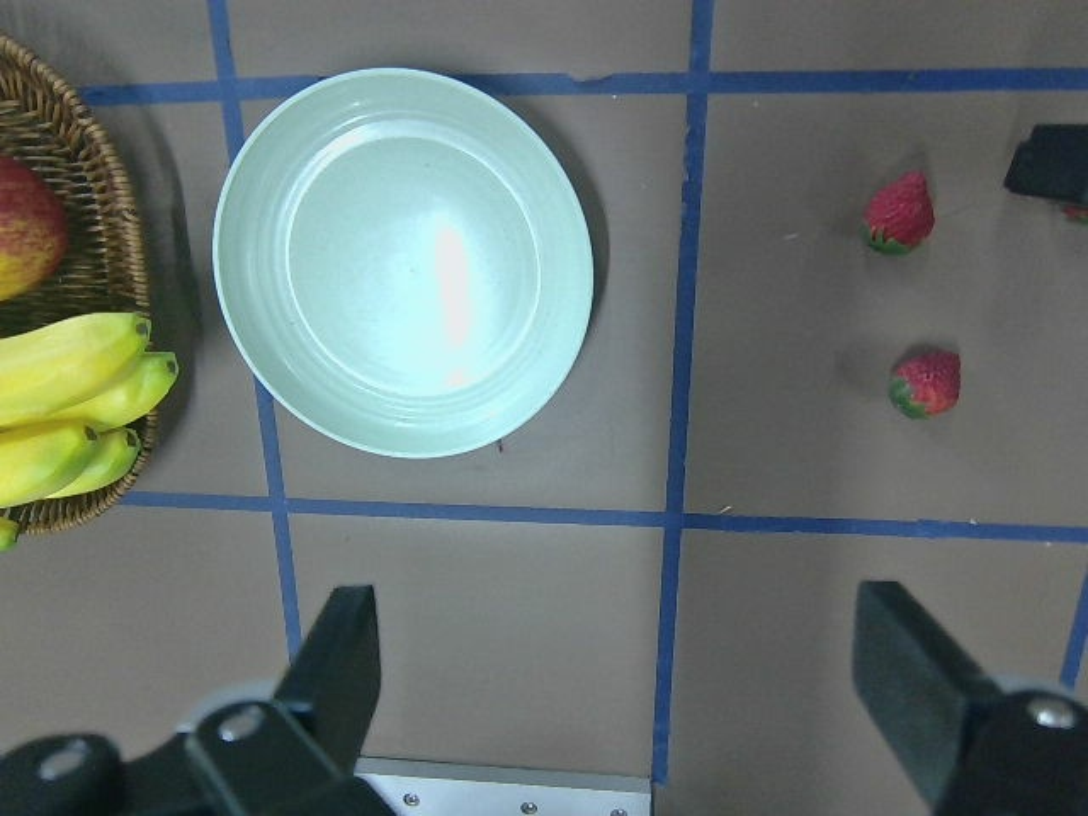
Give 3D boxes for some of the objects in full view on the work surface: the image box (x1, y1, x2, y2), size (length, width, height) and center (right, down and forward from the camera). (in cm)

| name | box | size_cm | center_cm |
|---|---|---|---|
| light green plate | [212, 68, 593, 457] | [19.0, 18.9, 2.4] | [-7.2, -7.0, 41.6] |

